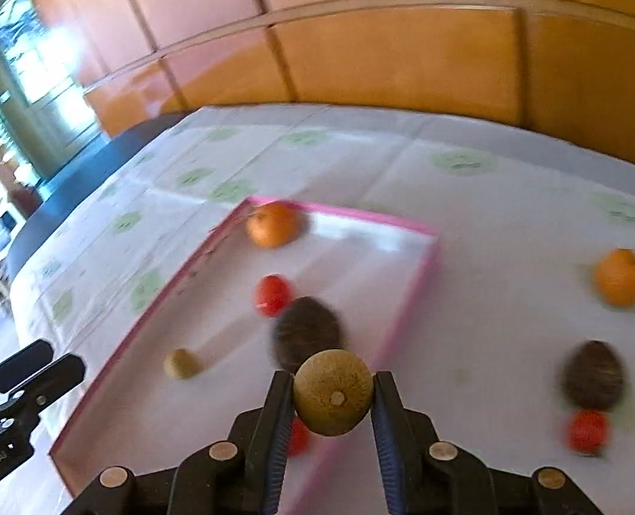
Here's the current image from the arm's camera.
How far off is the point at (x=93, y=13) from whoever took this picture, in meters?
0.702m, roughly.
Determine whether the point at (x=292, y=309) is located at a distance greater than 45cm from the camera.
Nope.
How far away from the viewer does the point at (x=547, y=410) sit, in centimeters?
Around 17.0cm.
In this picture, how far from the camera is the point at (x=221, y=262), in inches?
The point at (x=221, y=262) sits about 12.8in away.
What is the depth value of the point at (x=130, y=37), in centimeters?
Roughly 70.2cm from the viewpoint.
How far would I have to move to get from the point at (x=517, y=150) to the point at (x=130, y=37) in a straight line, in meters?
Best guess: 0.886m.
